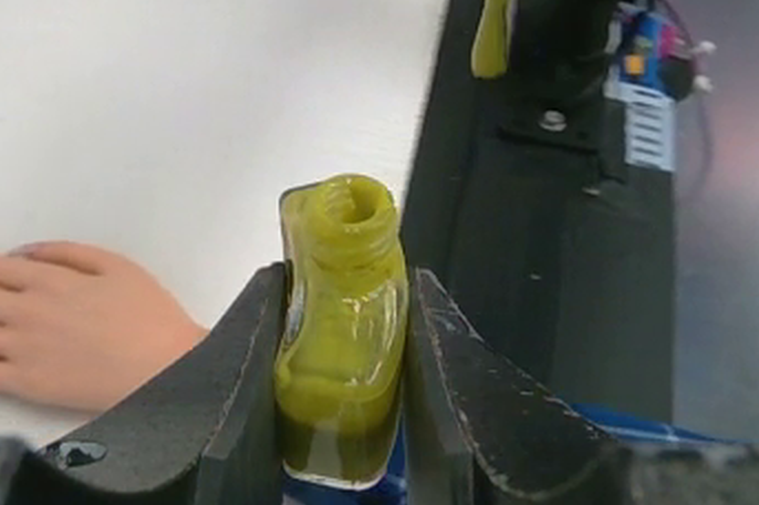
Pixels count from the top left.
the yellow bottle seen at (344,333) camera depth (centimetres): 11.7
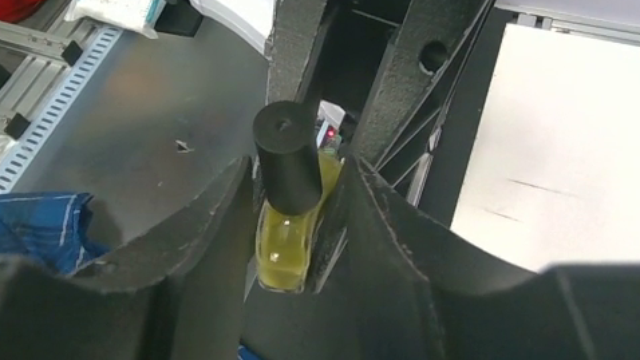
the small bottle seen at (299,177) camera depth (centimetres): 12.5
